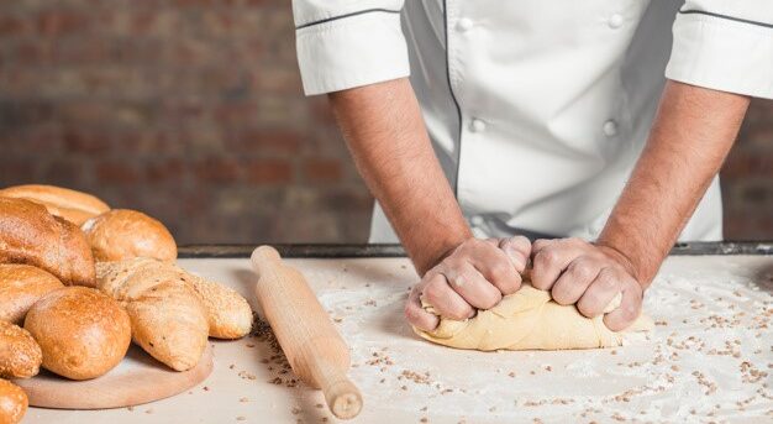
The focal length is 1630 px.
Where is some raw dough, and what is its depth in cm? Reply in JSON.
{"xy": [530, 326], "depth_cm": 177.6}
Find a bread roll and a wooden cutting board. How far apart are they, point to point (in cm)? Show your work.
Bread roll: pixel (158, 309), depth ≈ 167.1 cm
Wooden cutting board: pixel (117, 383), depth ≈ 162.0 cm
Offset across the image ≈ 7.8 cm
Depth offset = 167.1 - 162.0 = 5.1 cm
Straight-line distance = √(offset across the image² + depth offset²) = √(7.8² + 5.1²) = 9.3 cm
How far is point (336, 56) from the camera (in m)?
2.021
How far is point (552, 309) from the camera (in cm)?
180.8
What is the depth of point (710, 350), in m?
1.768
